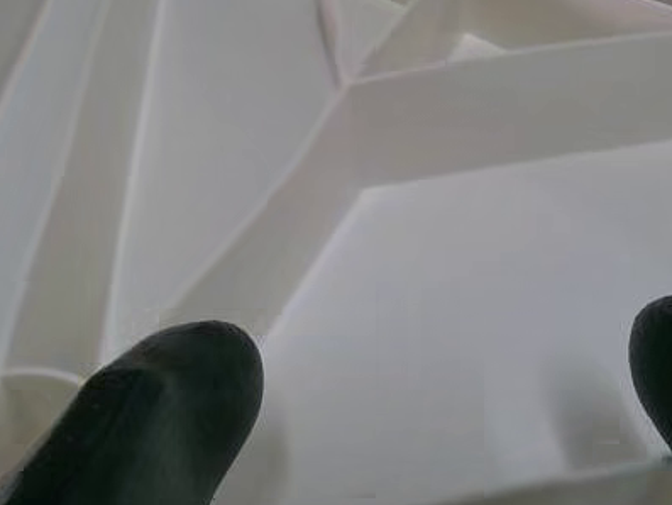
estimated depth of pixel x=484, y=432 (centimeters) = 12.8
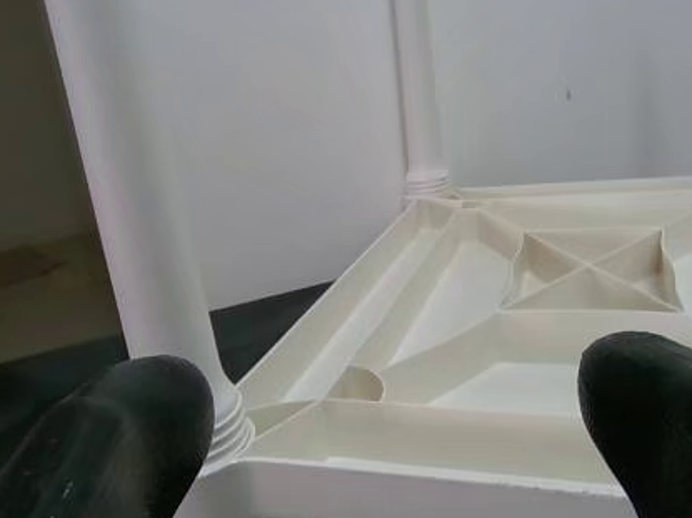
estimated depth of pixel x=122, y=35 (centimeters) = 24.6
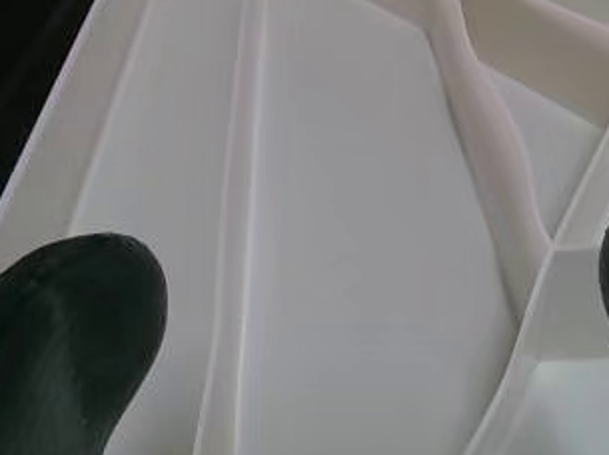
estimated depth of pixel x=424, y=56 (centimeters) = 25.7
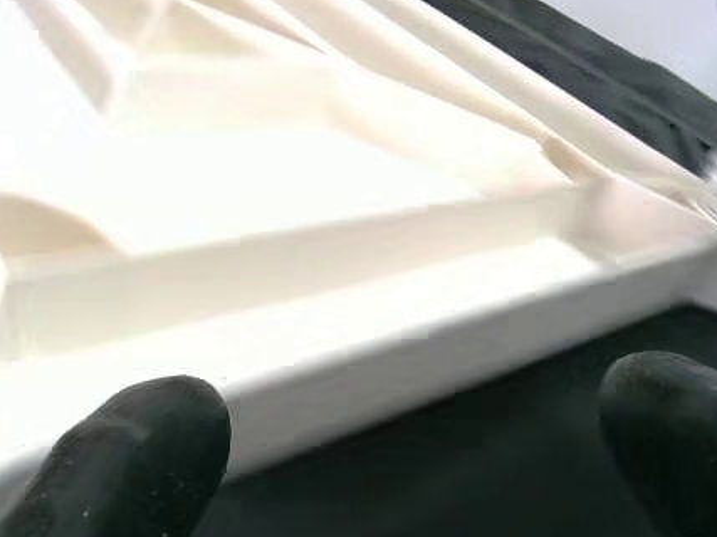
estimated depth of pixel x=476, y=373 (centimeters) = 22.1
